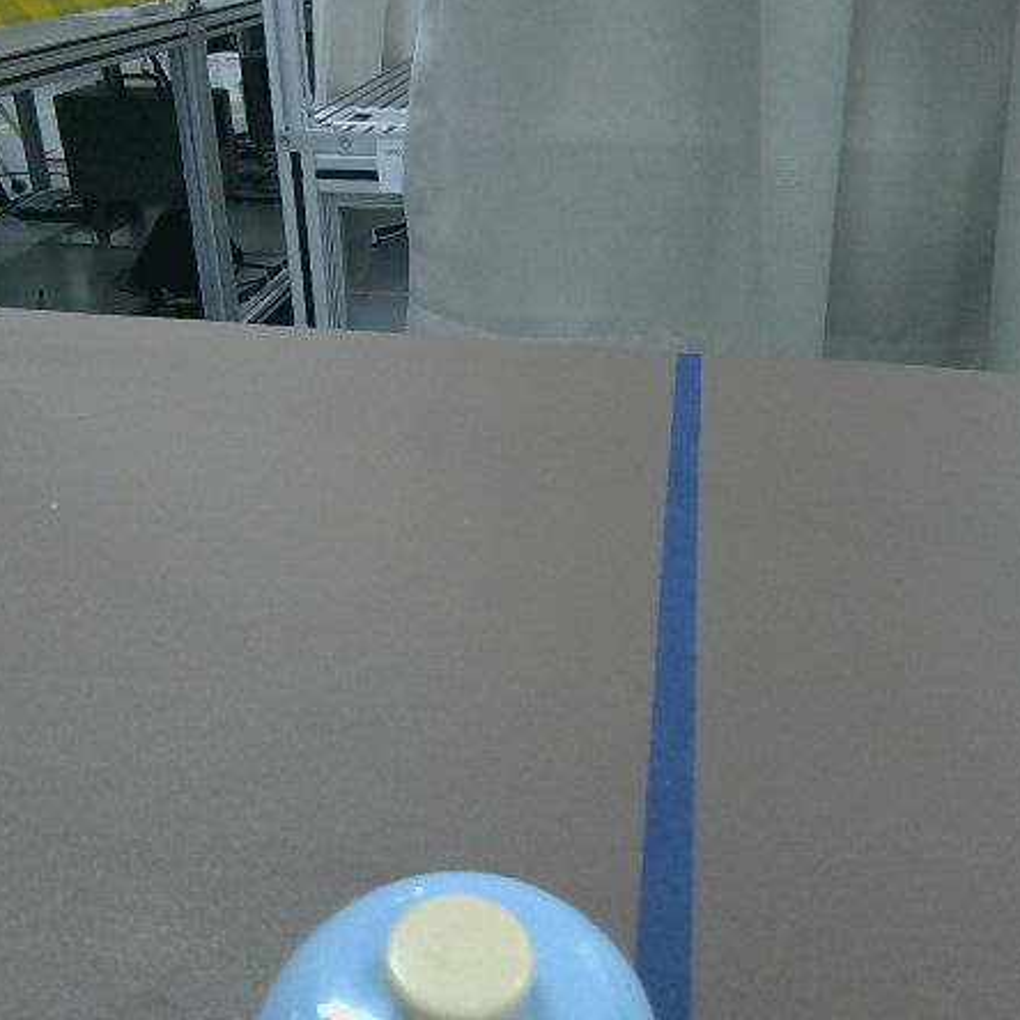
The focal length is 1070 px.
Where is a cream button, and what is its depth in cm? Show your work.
Position in the image: (462, 963)
Endpoints: (387, 957), (534, 957)
Apparent size = 534 - 387 = 147 px
Physical size ~ 2.0 cm
Distance from the camera = focal length * physical size / apparent size = 1070 * 2.0 / 147 = 14.6 cm
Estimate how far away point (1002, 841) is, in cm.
22.0
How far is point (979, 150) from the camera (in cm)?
90.9
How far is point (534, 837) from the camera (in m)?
0.223
